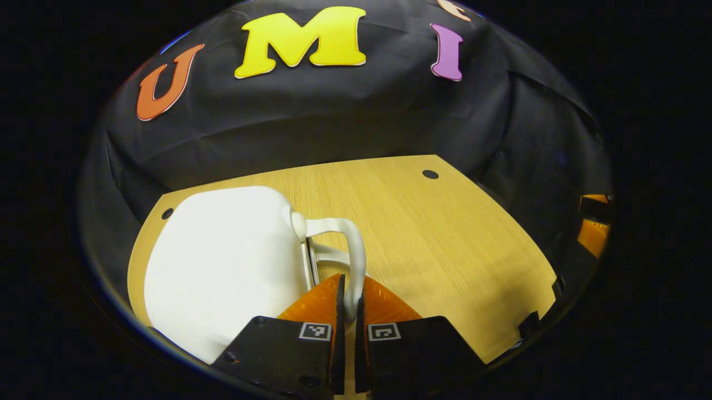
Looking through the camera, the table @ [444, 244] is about 28.1 centimetres away.
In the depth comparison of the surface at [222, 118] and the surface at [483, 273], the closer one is the surface at [483, 273].
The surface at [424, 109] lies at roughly 45.0 centimetres from the camera.
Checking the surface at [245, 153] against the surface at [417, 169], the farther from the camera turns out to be the surface at [417, 169].
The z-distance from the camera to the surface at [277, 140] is 40.3 centimetres.
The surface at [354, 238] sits 12.9 centimetres from the camera.
